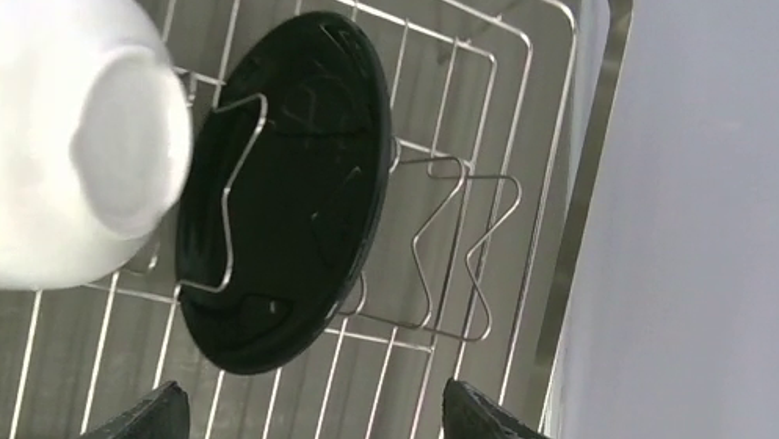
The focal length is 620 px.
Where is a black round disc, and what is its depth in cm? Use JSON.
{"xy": [325, 49], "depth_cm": 23.1}
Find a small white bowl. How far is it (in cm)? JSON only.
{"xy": [11, 116], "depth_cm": 15.8}
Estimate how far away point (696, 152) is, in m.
0.371
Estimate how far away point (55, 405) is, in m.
0.309
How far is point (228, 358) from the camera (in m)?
0.253
